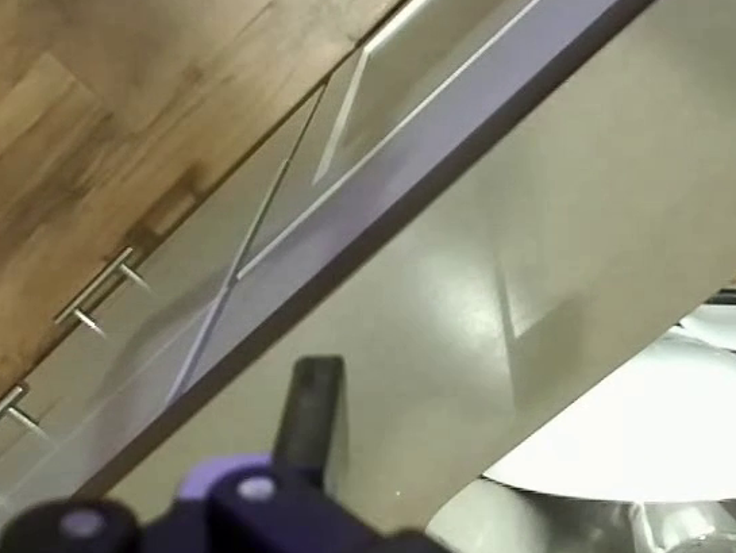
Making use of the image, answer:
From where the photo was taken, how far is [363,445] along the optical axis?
0.380 m

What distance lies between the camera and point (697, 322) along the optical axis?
0.476 metres

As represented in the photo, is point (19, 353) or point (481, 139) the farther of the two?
point (19, 353)

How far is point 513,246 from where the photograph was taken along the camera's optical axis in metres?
0.344

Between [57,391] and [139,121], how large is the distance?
0.511 m

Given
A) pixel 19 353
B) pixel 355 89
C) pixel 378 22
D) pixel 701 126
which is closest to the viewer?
pixel 701 126

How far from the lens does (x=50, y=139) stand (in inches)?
51.58

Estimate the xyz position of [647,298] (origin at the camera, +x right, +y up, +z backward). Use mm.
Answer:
(100, -8, -348)

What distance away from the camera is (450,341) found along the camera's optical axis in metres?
0.360

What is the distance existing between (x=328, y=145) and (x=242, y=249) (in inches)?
4.26

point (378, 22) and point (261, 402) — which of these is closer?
point (261, 402)

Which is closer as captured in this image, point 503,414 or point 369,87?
point 503,414

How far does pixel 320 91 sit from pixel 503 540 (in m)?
0.739

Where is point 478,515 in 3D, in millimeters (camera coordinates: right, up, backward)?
(56, -121, -493)

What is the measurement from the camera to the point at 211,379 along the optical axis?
15.74 inches

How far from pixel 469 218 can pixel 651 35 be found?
0.277 ft

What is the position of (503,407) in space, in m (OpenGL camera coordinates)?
(0.051, -0.049, -0.369)

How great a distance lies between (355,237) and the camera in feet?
1.237

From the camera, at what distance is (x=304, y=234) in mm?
511

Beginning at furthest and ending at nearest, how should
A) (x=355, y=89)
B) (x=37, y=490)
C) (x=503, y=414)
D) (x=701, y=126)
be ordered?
1. (x=355, y=89)
2. (x=37, y=490)
3. (x=503, y=414)
4. (x=701, y=126)

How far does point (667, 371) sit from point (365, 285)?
0.521 ft

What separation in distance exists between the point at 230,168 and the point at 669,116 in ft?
3.355

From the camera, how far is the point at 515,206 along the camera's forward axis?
33.8cm
